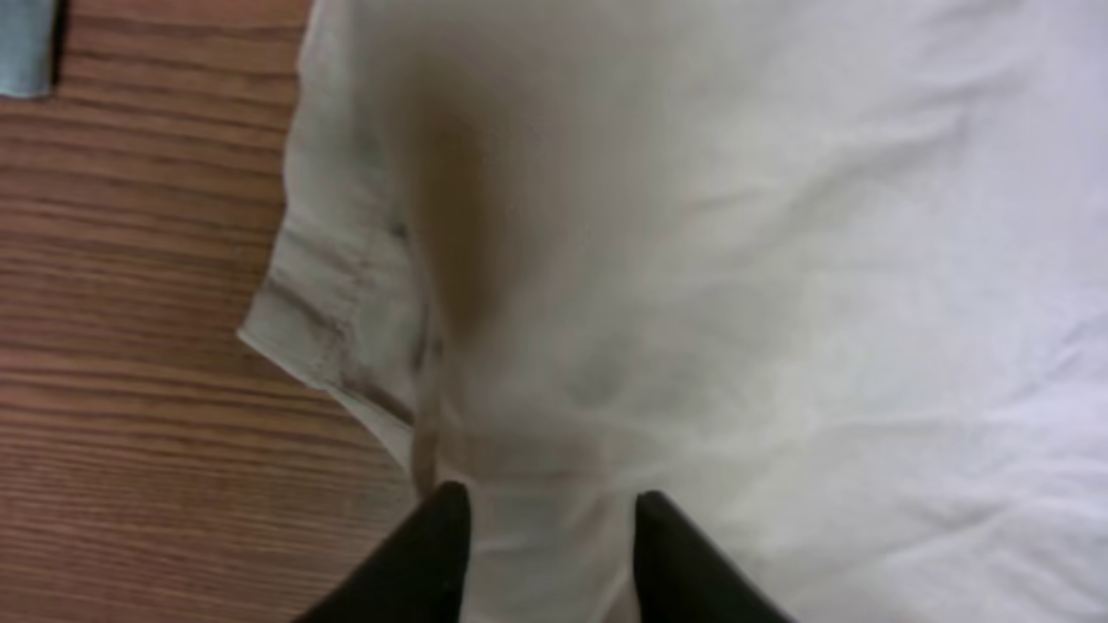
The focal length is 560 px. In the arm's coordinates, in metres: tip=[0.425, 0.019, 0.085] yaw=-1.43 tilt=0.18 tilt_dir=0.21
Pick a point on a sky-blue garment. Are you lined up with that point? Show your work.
Sky-blue garment: pixel (28, 45)
Going straight down, the gripper lands at: (556, 344)
Error right in the picture ≈ -0.141 m
Error up in the picture ≈ 0.085 m
Picture right, in the arm's axes = (cos(yaw), sin(yaw)) = (cos(-1.43), sin(-1.43)) = (0.140, -0.990)
Picture up, in the arm's axes = (-sin(yaw), cos(yaw)) = (0.990, 0.140)
Move = error right × picture right + error up × picture up = -0.141 × (0.140, -0.990) + 0.085 × (0.990, 0.140) = (0.064, 0.151) m
Goal = tip + move = (0.425, 0.019) + (0.064, 0.151) = (0.489, 0.170) m
Distance to move = √(0.064² + 0.151²) = 0.164 m
Lined up (within 0.02 m)? 0.164 ≥ 0.02, so no
